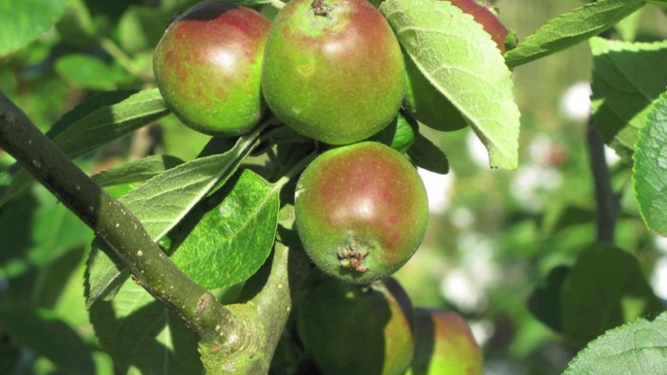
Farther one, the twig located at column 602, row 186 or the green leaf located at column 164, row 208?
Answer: The twig.
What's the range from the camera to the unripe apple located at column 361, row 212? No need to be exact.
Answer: ~385 mm.
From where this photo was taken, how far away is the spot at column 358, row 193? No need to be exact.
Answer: ~387 mm.
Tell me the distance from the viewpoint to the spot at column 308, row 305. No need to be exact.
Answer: ~463 mm.
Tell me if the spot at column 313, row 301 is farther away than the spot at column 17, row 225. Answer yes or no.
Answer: No.
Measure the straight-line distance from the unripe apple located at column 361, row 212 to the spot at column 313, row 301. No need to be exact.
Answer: ~89 mm.
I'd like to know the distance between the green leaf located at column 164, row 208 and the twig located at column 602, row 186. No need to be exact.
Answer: ~269 mm.
